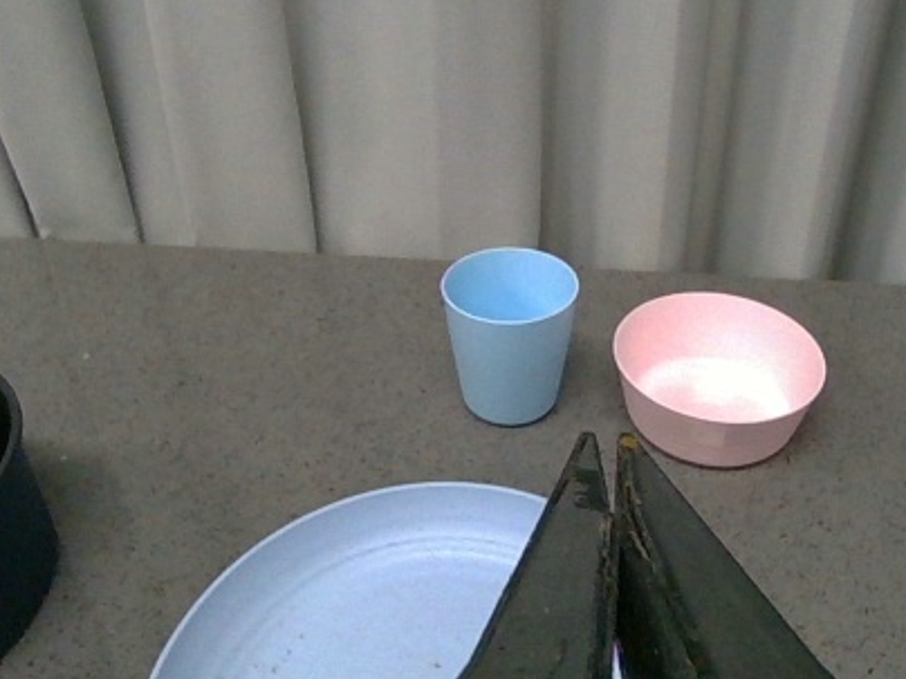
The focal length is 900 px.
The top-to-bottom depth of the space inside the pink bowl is 4 cm.
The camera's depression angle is 36°.
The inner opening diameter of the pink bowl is 11 cm.
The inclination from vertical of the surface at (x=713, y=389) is 85°.
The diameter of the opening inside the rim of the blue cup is 7 cm.
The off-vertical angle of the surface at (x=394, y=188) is 3°.
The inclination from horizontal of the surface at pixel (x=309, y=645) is 3°.
